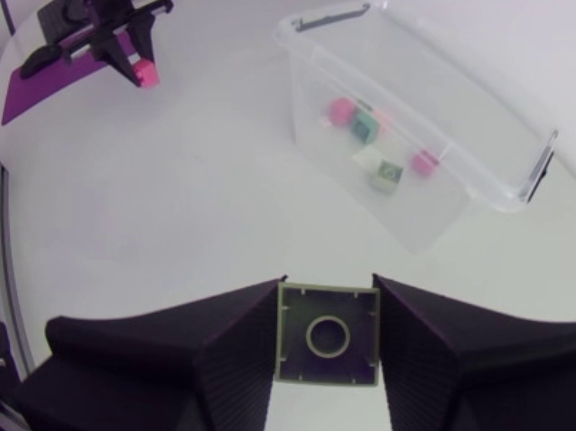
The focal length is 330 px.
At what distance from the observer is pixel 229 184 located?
396mm

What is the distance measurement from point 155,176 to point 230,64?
256mm

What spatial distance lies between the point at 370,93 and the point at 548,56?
46.4 centimetres

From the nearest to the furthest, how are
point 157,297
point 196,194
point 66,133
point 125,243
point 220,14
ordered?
point 157,297, point 125,243, point 196,194, point 66,133, point 220,14

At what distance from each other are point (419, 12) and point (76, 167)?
0.748 metres

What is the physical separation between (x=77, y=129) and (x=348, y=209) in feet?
1.464

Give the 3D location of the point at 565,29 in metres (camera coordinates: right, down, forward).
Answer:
(0.463, -0.322, 0.332)

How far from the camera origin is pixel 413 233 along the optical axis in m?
0.336

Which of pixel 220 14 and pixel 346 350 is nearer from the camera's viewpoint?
pixel 346 350

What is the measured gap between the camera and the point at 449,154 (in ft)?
0.691

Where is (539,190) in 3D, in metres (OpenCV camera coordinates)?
(0.410, -0.037, 0.417)

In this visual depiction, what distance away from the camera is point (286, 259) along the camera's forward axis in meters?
0.351

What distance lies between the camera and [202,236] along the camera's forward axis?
36.0cm

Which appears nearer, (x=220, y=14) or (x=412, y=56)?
(x=412, y=56)

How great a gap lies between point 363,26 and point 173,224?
344 mm

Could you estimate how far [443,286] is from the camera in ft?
1.107

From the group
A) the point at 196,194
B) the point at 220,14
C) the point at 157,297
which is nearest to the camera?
the point at 157,297

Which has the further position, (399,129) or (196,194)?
(196,194)

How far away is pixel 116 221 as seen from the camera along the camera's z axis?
1.194 feet

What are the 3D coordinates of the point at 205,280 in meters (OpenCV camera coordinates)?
(-0.089, 0.069, 0.335)

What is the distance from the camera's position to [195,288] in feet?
1.081

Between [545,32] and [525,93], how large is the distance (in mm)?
283

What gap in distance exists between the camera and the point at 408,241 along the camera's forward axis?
0.353m
